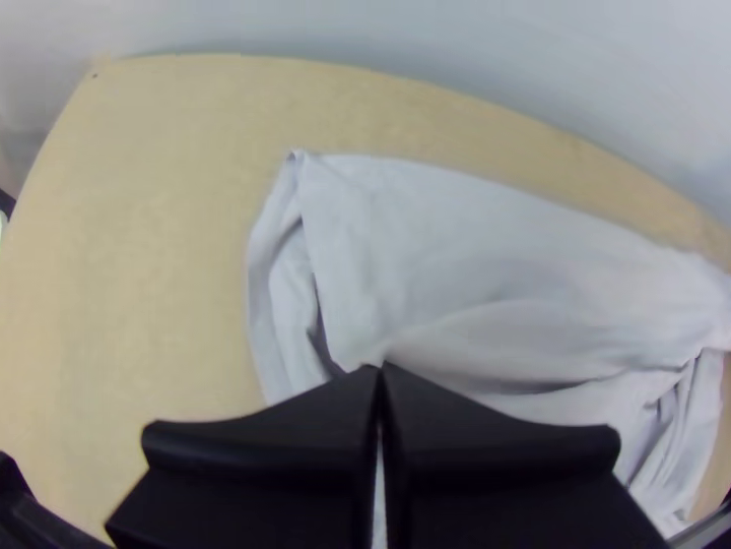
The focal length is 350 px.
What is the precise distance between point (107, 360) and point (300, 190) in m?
0.211

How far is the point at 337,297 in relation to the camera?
25.1cm

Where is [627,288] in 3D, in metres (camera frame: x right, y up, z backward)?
(0.257, -0.012, -0.274)

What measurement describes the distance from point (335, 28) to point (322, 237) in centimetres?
22.1

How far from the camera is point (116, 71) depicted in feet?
0.956

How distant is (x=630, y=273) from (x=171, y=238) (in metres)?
0.424

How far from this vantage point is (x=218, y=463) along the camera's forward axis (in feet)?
0.122

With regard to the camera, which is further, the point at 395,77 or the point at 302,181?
the point at 395,77

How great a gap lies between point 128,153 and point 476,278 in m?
0.337

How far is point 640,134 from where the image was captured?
0.326 meters

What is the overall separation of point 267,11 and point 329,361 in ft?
1.095

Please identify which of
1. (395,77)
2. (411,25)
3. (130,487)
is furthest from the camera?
(395,77)

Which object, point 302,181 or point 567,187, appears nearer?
point 302,181

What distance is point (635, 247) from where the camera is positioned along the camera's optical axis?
0.288m

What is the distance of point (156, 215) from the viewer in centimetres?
25.3

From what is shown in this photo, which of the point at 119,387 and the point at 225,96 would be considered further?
the point at 225,96

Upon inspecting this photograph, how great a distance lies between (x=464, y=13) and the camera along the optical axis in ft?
0.832

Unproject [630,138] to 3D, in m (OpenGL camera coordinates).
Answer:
(0.347, 0.182, -0.338)

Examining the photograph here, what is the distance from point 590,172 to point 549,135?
0.061 meters

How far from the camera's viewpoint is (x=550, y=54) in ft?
0.889

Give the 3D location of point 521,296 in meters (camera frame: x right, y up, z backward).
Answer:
(0.125, -0.017, -0.262)

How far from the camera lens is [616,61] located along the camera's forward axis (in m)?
0.247

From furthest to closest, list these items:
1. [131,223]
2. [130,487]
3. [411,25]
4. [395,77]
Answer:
[395,77] > [411,25] > [131,223] > [130,487]
